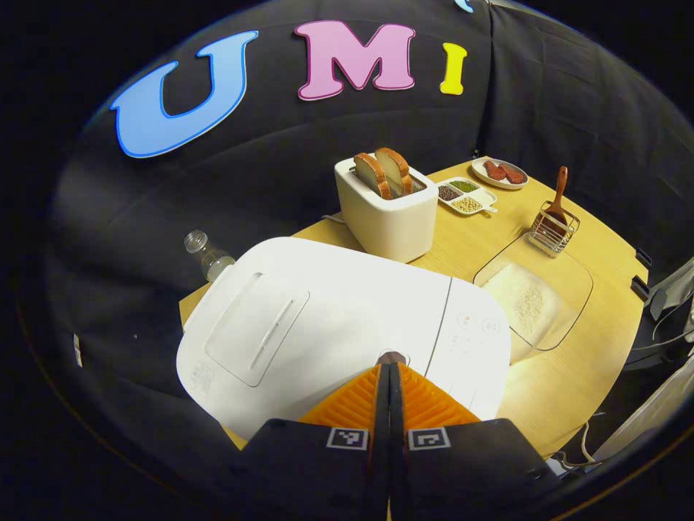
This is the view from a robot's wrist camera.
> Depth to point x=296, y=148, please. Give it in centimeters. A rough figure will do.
Close to 47 centimeters.
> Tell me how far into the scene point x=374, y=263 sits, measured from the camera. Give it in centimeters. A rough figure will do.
20 centimeters from the camera.
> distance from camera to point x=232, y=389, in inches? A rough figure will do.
Close to 5 inches.
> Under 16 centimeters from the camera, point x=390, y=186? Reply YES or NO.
NO
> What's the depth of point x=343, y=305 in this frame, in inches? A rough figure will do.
Around 7 inches.
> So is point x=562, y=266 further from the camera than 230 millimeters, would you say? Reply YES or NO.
YES
